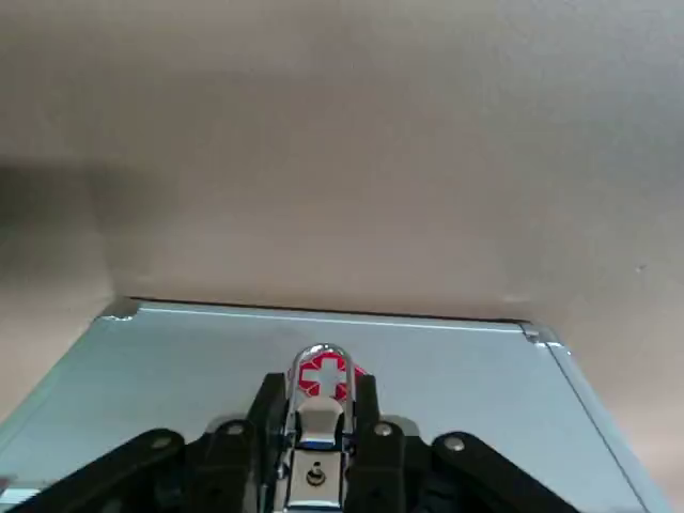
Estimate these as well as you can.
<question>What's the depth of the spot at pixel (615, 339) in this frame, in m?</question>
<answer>~0.237 m</answer>
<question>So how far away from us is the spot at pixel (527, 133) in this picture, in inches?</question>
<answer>~7.2 in</answer>
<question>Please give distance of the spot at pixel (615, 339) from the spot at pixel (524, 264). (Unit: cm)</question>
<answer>~8.0 cm</answer>
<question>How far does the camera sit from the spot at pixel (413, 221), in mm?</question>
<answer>~205 mm</answer>
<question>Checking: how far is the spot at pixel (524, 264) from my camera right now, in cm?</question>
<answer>~21.5 cm</answer>
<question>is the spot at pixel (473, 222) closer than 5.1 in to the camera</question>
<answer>no</answer>
